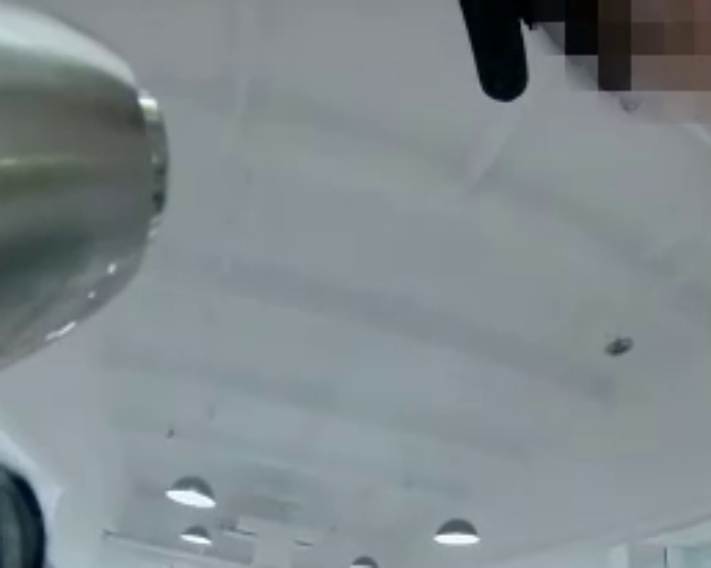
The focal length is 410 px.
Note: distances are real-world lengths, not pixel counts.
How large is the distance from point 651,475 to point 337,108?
4.46 meters

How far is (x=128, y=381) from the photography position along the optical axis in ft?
14.68

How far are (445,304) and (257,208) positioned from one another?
5.664ft

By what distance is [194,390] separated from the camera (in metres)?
4.57

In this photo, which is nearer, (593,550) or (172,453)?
(593,550)

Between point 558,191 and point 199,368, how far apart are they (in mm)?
3702

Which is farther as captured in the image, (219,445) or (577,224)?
(219,445)

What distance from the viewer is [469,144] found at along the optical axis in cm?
277.6

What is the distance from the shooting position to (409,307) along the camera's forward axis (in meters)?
3.77

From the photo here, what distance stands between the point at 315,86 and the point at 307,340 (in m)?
2.30

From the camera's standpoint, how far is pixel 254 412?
4802 millimetres

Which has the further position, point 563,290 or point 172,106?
point 563,290

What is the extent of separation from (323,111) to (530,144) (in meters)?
1.25

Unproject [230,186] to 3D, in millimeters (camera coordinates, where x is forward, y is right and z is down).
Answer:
(3033, -859, -729)

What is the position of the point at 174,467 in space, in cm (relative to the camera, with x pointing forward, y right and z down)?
(565.9, -282.0, 275.3)

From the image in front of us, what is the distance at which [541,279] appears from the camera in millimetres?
3431

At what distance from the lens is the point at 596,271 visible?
3297mm

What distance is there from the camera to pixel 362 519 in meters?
6.49

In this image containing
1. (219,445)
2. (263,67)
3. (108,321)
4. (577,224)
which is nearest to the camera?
(263,67)

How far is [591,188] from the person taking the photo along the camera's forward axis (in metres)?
2.86

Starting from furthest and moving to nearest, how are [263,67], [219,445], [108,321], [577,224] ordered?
[219,445], [108,321], [577,224], [263,67]

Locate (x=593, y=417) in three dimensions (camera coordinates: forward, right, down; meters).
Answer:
(4.501, 2.793, 1.324)

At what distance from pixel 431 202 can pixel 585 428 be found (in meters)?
3.44
